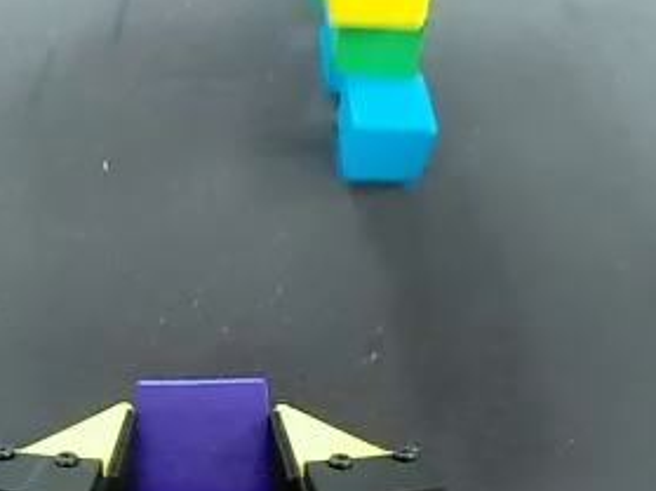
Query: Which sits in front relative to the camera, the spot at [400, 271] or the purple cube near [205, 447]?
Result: The purple cube near [205, 447]
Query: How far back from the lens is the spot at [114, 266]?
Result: 16.0 centimetres
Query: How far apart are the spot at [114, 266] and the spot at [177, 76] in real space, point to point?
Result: 9.4 centimetres
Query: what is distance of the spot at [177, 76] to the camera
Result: 20.3 centimetres
